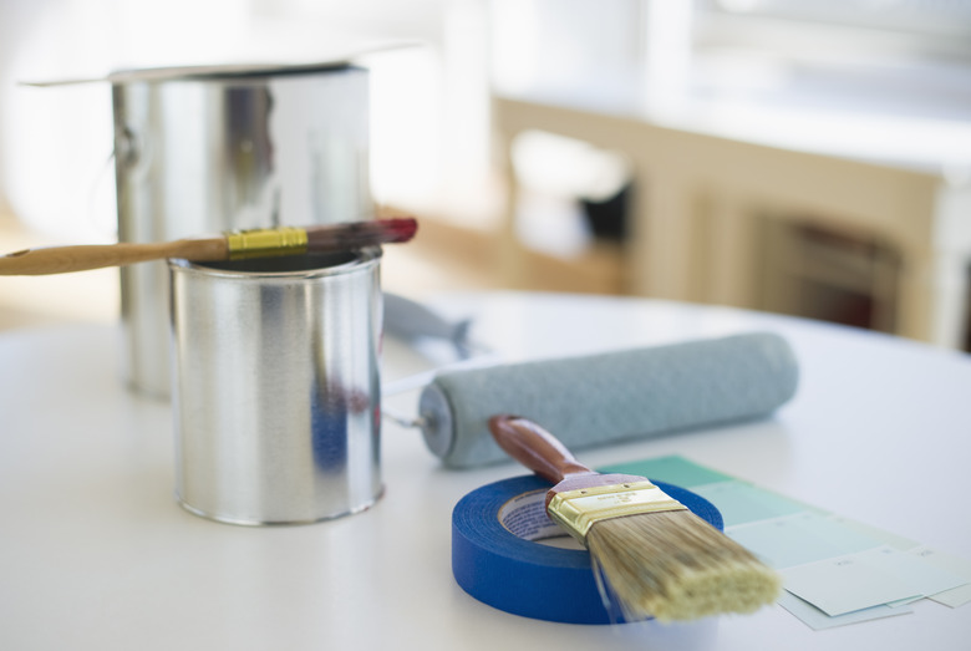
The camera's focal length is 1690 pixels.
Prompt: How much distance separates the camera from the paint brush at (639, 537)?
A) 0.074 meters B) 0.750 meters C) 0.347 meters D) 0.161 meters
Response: B

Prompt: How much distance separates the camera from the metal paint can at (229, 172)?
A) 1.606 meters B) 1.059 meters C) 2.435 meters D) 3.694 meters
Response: B

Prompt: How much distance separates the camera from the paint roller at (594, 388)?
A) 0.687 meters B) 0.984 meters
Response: B

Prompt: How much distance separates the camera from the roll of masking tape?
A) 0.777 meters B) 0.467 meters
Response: A

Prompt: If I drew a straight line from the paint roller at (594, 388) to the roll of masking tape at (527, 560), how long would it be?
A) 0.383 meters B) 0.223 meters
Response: B

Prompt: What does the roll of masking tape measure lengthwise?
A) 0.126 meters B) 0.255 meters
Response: A

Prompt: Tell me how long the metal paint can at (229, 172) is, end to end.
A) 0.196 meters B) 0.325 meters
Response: A

